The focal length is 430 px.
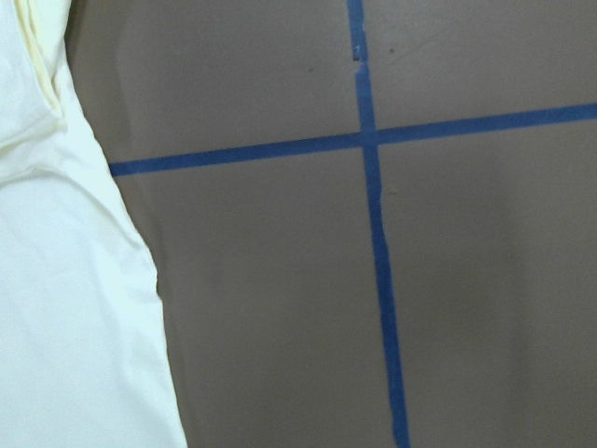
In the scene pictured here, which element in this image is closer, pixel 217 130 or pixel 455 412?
pixel 455 412

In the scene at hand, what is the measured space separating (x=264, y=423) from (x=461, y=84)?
0.834ft

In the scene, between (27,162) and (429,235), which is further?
(27,162)

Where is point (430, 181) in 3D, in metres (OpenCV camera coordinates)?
(0.084, -0.026, 0.277)

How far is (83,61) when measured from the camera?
31.5 cm

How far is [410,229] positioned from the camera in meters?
0.277

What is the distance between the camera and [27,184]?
310 mm

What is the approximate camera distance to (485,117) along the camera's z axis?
0.902 ft

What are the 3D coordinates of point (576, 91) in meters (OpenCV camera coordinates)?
(0.173, -0.082, 0.269)

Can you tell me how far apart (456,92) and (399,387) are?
192mm

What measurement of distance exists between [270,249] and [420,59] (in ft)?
0.523

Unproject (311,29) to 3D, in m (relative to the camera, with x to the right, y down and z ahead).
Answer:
(0.008, -0.131, 0.294)

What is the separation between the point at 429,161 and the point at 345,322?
11.7 centimetres

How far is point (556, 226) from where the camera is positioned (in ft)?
0.872

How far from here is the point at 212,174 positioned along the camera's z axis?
0.297m

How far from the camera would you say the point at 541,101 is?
0.890 ft

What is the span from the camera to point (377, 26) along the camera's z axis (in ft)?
0.944

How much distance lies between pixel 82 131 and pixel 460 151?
0.852 ft

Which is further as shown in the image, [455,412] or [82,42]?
[82,42]

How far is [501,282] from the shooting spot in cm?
26.8

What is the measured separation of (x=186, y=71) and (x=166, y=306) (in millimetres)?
165
